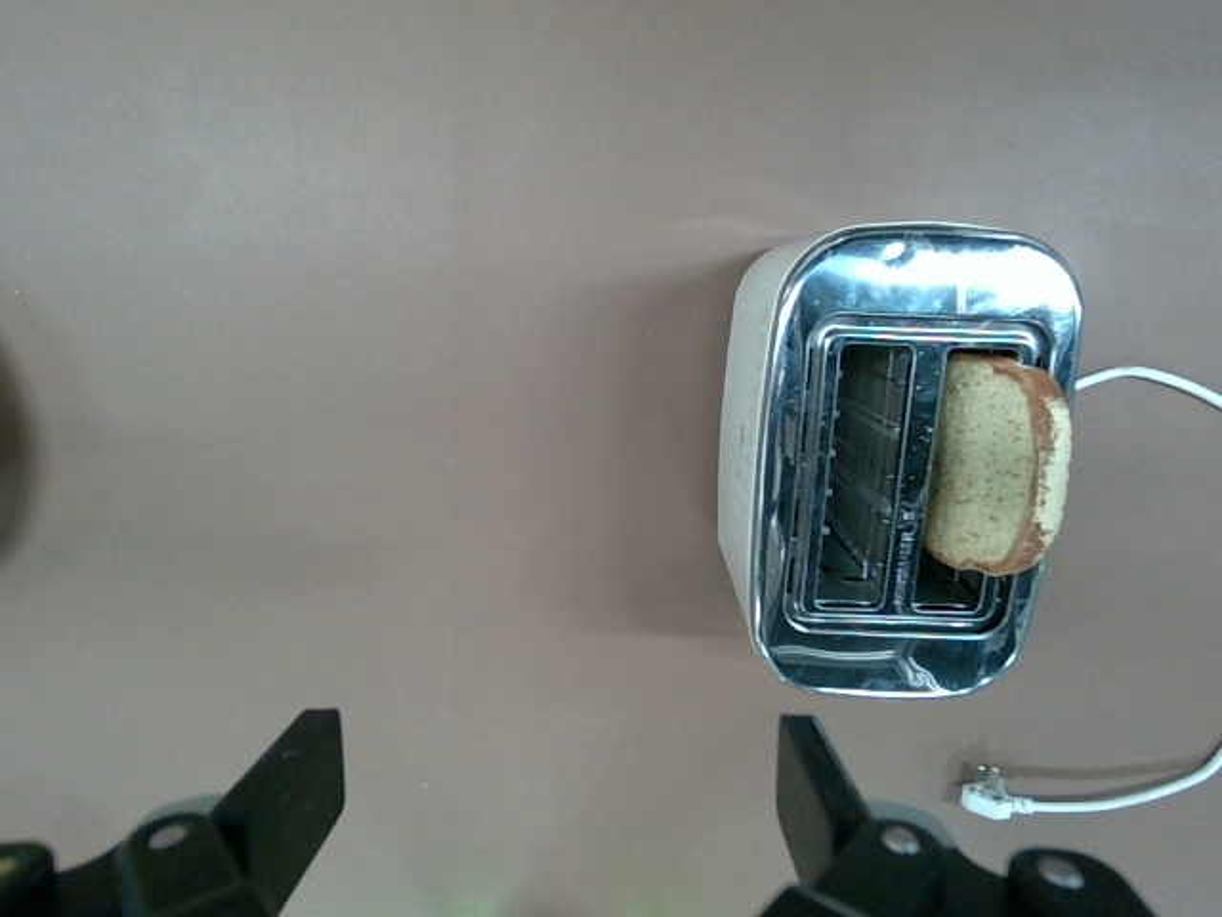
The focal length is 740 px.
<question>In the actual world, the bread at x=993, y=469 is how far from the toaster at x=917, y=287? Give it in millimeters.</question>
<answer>93</answer>
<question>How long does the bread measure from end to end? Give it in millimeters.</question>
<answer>103</answer>
